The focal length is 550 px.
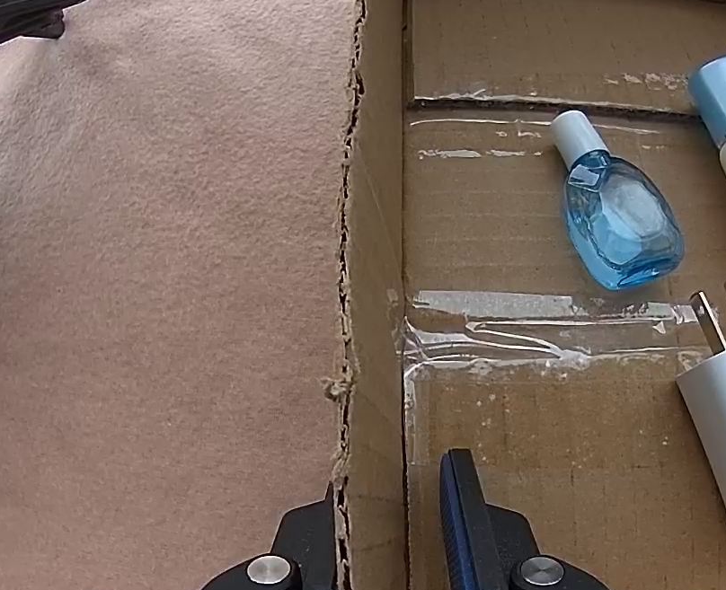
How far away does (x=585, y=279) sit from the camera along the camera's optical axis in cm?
14.5

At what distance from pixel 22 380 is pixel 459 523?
147 mm

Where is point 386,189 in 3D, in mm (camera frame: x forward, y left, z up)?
(133, -6, 26)

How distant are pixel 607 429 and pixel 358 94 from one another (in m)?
0.10

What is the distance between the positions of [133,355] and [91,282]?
3.3 centimetres

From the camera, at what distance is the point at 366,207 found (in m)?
0.11

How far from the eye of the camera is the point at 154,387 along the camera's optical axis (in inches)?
6.01

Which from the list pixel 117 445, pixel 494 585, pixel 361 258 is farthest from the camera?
pixel 117 445

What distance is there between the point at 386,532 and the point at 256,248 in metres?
0.10

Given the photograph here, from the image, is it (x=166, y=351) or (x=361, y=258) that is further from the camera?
(x=166, y=351)

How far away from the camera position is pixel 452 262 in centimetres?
15.2

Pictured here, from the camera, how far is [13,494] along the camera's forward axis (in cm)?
14.4

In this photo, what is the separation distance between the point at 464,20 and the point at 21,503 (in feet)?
0.75

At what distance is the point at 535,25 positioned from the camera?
0.19 meters

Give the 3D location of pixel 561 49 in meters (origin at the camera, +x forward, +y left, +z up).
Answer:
(0.180, -0.071, 0.091)

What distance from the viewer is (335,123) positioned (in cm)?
18.3

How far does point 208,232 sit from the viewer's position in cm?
17.1

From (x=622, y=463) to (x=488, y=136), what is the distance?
10.6 centimetres

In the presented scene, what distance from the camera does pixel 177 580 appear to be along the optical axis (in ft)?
0.43

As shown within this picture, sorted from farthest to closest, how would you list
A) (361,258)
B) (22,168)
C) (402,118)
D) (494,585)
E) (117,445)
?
(22,168)
(402,118)
(117,445)
(361,258)
(494,585)

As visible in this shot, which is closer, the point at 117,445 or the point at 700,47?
the point at 117,445

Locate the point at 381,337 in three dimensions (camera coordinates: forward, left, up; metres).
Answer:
(0.112, -0.004, -0.009)
